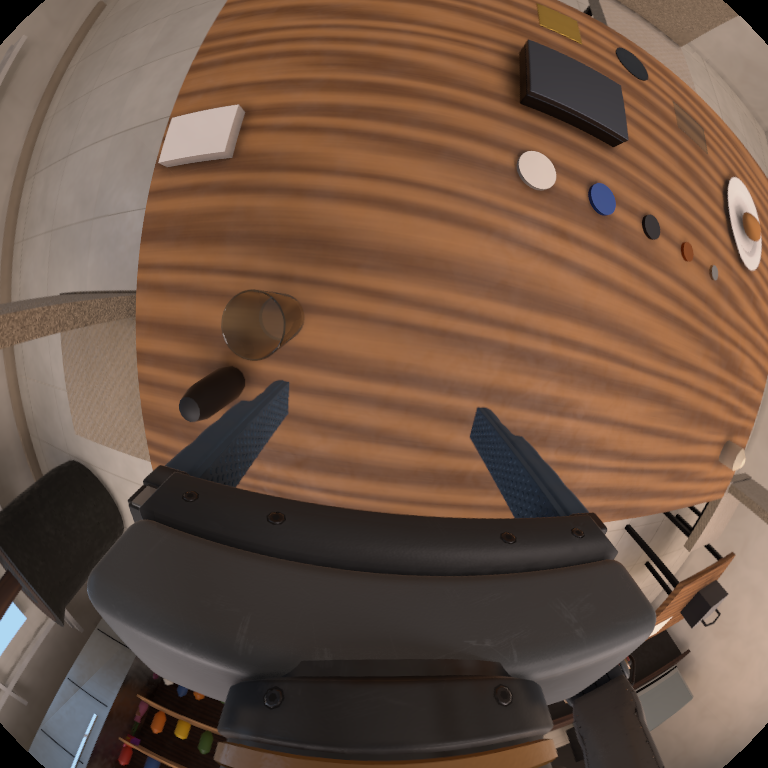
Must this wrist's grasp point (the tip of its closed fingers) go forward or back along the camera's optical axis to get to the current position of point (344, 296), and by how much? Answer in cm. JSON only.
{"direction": "forward", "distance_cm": 16.7}

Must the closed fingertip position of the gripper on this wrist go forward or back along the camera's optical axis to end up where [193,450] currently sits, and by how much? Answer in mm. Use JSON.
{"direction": "back", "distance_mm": 106}

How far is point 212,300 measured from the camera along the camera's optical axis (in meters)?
0.37

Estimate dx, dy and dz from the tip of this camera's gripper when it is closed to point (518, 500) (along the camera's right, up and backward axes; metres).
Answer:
(0.064, -0.036, 0.080)

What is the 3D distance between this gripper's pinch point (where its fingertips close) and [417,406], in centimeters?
21.5

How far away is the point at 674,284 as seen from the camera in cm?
36.1

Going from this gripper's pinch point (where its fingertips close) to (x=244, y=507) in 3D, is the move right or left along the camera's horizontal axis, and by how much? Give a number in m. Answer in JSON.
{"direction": "left", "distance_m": 0.033}

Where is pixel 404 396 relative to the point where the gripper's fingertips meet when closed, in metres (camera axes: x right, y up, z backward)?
(0.029, 0.001, -0.205)

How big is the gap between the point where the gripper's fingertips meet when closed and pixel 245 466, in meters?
0.10

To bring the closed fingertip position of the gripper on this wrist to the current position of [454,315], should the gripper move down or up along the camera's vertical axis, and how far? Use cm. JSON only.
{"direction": "up", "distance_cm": 10.6}

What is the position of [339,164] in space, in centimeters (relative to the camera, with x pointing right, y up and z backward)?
(-5.7, 28.0, -32.3)

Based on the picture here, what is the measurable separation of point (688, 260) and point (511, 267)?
0.41m

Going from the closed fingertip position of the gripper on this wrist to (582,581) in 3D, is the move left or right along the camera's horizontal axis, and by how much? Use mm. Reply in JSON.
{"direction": "right", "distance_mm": 48}

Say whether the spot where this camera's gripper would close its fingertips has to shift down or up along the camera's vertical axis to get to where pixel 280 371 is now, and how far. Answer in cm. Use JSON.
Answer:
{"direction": "up", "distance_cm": 3.5}

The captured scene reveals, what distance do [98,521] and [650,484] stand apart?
2559 mm

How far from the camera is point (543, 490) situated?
111 millimetres

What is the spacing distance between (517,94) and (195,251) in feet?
1.73

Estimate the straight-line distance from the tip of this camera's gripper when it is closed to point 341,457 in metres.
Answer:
0.26

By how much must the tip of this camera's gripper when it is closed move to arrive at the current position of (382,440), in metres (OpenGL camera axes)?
(-0.001, -0.062, -0.224)

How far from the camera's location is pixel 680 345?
394 mm
